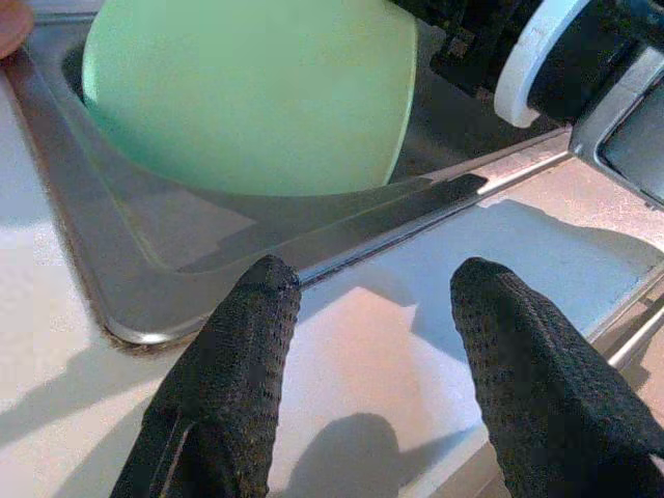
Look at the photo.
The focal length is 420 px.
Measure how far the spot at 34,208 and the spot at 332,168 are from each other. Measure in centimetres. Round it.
Roughly 13 centimetres
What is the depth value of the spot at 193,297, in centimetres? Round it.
Roughly 13 centimetres
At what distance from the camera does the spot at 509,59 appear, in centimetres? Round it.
Roughly 13 centimetres
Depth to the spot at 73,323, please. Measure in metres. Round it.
Roughly 0.12 metres
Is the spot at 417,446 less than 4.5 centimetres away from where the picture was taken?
No
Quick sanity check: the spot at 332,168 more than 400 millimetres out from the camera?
No
